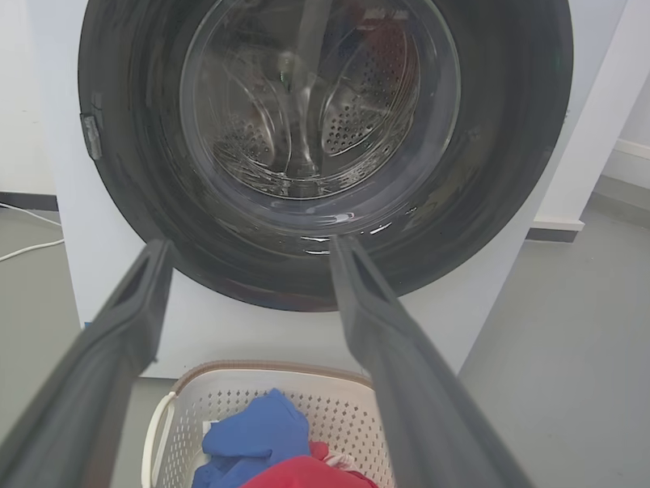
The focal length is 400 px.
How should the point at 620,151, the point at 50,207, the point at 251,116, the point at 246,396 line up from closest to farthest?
1. the point at 251,116
2. the point at 246,396
3. the point at 50,207
4. the point at 620,151

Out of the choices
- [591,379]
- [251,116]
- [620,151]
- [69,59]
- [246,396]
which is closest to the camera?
[69,59]

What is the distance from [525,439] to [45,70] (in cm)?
87.3

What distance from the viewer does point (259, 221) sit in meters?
0.50

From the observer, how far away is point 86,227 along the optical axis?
0.47m

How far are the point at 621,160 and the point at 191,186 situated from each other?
182.4 centimetres

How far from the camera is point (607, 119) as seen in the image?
1.14 metres

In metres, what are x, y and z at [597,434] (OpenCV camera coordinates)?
(0.468, 0.329, 0.745)

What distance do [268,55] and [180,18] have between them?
0.10m

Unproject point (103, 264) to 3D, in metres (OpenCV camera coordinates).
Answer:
(-0.298, 0.028, 0.503)

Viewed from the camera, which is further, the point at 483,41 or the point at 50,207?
the point at 50,207

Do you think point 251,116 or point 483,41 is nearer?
point 483,41

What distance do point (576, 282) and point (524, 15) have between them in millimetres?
970

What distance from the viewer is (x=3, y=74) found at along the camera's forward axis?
0.83 m

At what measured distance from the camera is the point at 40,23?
1.122ft

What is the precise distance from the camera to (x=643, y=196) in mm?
1619

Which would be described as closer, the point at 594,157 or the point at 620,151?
the point at 594,157

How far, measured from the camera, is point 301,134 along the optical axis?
493mm

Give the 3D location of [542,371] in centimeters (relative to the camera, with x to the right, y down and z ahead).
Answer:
(43.2, 25.2, 85.8)

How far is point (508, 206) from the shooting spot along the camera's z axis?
1.542ft

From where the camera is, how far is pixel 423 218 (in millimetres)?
490

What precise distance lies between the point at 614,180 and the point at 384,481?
1.72 metres

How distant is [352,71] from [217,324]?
1.288 feet
